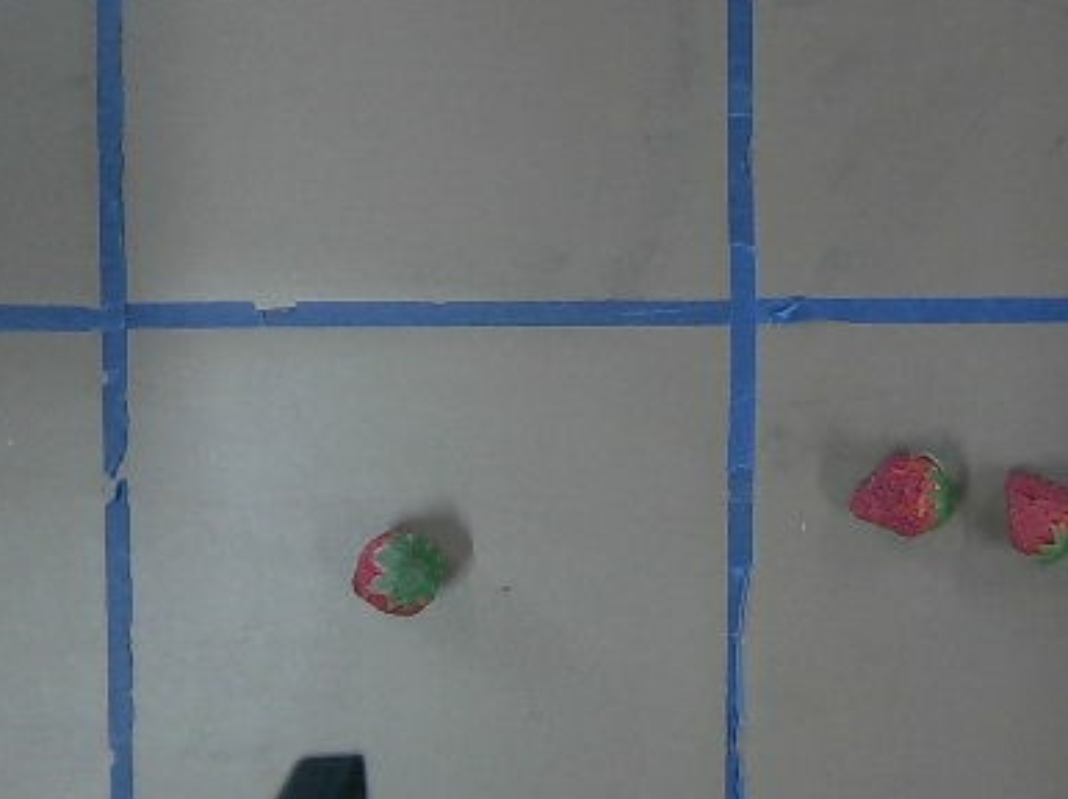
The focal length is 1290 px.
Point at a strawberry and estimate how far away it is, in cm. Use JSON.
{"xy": [906, 499], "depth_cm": 47.9}
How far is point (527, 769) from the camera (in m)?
0.508
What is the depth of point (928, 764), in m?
0.510
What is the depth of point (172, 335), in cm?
49.7
